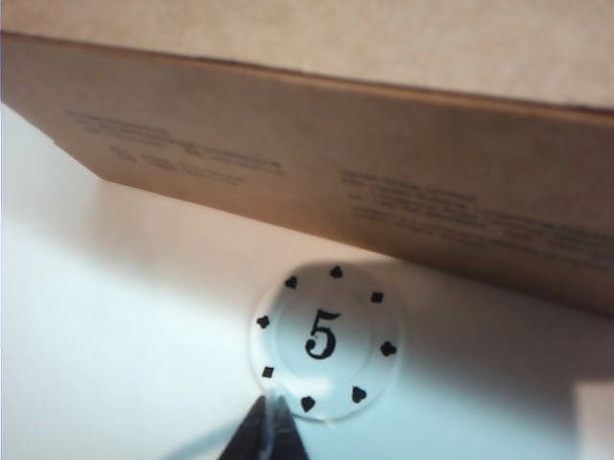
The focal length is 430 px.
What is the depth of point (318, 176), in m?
0.074
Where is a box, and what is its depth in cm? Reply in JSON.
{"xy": [416, 131], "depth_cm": 5.2}
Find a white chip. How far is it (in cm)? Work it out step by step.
Position in the image: (324, 335)
Edge pixels: (325, 264), (325, 419)
Span in the image = 419 - 264 = 155 px
Real span: about 3.5 cm
Depth = focal length * real span / span in the image = 430 * 3.5 / 155 = 9.7 cm
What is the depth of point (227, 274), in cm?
11.5
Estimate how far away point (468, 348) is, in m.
0.096
